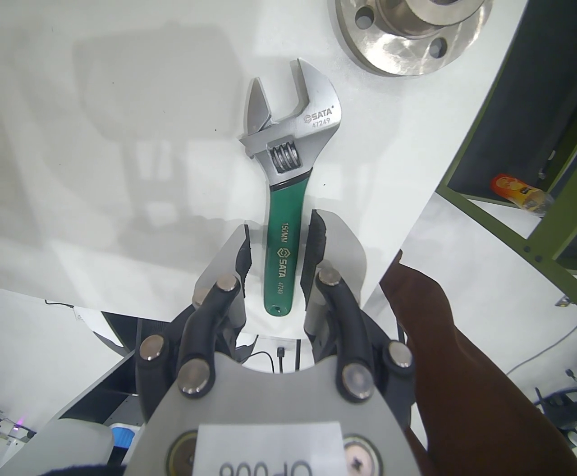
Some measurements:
camera-to-round steel flange at pixel (406, 32) distance (meters):
0.065
the wrench at pixel (289, 153) camera depth (meters):
0.091
line length the wrench at pixel (289, 153) to the round steel flange at pixel (406, 32) (meters):
0.057
3D dist the point at (381, 30) to the point at (446, 41) (meters):
0.024
dist the point at (334, 307) to the point at (251, 145) (meters):
0.072
